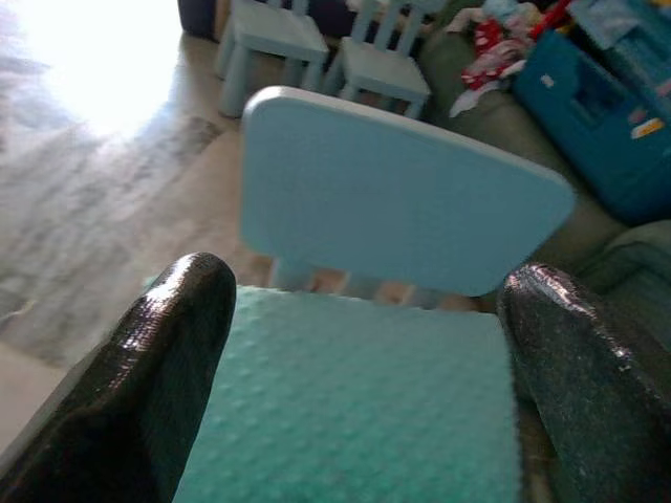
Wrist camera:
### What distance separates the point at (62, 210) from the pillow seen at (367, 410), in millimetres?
Around 929 mm.

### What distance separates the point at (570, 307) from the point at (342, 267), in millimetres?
Around 432 mm.

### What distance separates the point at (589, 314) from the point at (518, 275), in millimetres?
Around 24 mm.

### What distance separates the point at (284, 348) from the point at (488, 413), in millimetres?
Around 225 mm.

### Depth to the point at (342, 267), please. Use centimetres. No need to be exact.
Roughly 51 cm from the viewpoint.

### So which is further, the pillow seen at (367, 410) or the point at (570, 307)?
The more distant is the pillow seen at (367, 410).

